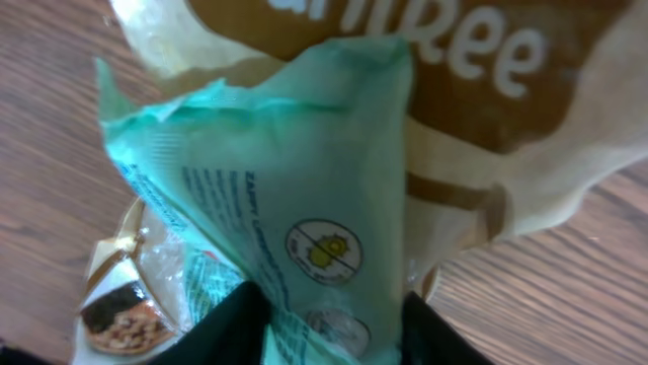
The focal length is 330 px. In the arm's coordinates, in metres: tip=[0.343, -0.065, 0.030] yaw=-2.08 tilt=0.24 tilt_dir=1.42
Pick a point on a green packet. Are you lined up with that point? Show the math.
Green packet: at (261, 165)
Going straight down, the gripper lands at: (345, 222)
Error right in the picture: about -0.006 m
Error up in the picture: about 0.053 m
Picture right, in the arm's axes = (cos(yaw), sin(yaw)) = (cos(-2.08), sin(-2.08)) = (-0.487, -0.873)
Picture up, in the arm's axes = (-sin(yaw), cos(yaw)) = (0.873, -0.487)
Move = error right * picture right + error up * picture up = -0.006 * (-0.487, -0.873) + 0.053 * (0.873, -0.487) = (0.049, -0.021) m
Goal = tip + move = (0.343, -0.065) + (0.049, -0.021) = (0.392, -0.086) m
Distance to move = sqrt(0.049^2 + (-0.021)^2) = 0.053 m
Lined up (within 0.02 m)? 0.053 >= 0.02, so no
